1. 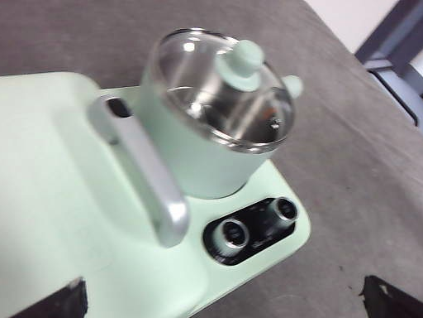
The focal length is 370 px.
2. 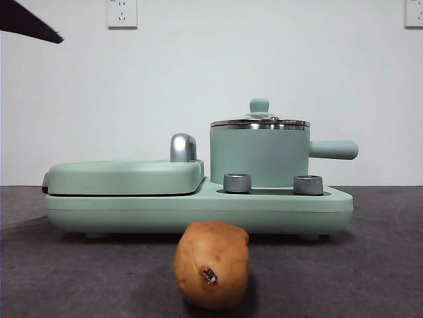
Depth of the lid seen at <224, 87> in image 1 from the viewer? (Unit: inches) 14.3 inches
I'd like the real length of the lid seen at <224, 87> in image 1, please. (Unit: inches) 6.1 inches
